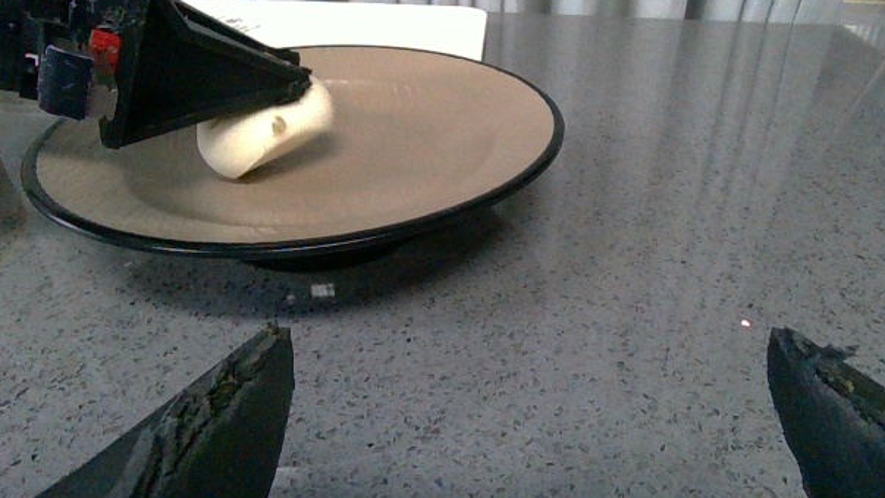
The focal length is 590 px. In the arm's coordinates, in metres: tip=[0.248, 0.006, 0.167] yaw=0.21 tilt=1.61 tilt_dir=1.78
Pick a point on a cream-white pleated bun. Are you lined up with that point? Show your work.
Cream-white pleated bun: pixel (239, 143)
Going straight down, the gripper lands: below the picture
Error right in the picture ≈ -0.103 m
Error up in the picture ≈ 0.146 m
Picture right, in the arm's axes = (cos(yaw), sin(yaw)) = (cos(0.21), sin(0.21)) = (0.978, 0.208)
Picture up, in the arm's axes = (-sin(yaw), cos(yaw)) = (-0.208, 0.978)
Move = error right × picture right + error up × picture up = -0.103 × (0.978, 0.208) + 0.146 × (-0.208, 0.978) = (-0.131, 0.121) m
Target = tip + move = (0.248, 0.006) + (-0.131, 0.121) = (0.117, 0.127) m
Length of the move = √((-0.131)² + 0.121²) = 0.178 m
Lined up (within 0.02 m)? 0.178 ≥ 0.02, so no
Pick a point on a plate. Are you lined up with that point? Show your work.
Plate: pixel (438, 135)
Going straight down, the gripper lands: below the picture
Error right in the picture ≈ -0.026 m
Error up in the picture ≈ 0.209 m
Picture right, in the arm's axes = (cos(yaw), sin(yaw)) = (cos(0.21), sin(0.21)) = (0.978, 0.208)
Picture up, in the arm's axes = (-sin(yaw), cos(yaw)) = (-0.208, 0.978)
Move = error right × picture right + error up × picture up = -0.026 × (0.978, 0.208) + 0.209 × (-0.208, 0.978) = (-0.069, 0.199) m
Target = tip + move = (0.248, 0.006) + (-0.069, 0.199) = (0.179, 0.205) m
Length of the move = √((-0.069)² + 0.199²) = 0.211 m
Lined up (within 0.02 m)? 0.211 ≥ 0.02, so no
